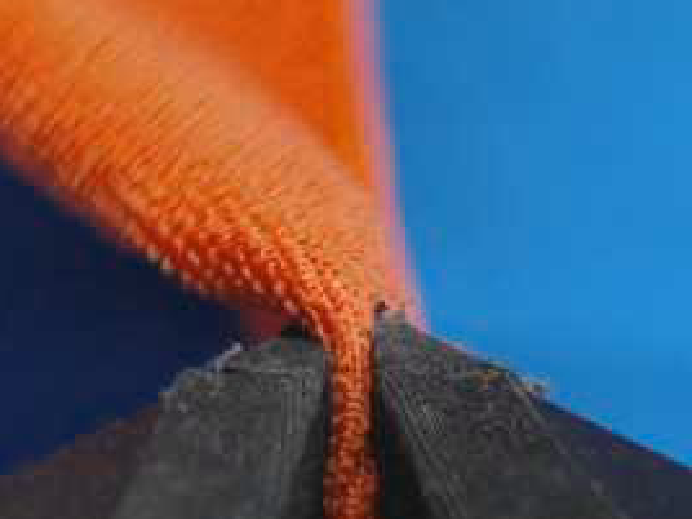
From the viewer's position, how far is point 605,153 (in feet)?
1.018

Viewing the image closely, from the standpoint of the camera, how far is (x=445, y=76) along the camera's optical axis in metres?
0.315

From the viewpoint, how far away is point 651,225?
30.6 cm

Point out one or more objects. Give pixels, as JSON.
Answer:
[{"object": "fabric", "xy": [194, 76]}]

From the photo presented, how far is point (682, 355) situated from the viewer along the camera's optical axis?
298 millimetres

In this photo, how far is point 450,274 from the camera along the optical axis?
0.985 ft

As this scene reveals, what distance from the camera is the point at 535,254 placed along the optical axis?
0.992 feet

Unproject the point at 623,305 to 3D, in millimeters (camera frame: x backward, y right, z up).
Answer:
(-300, 50, -8)

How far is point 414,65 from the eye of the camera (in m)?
0.316

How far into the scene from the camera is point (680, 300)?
301 millimetres
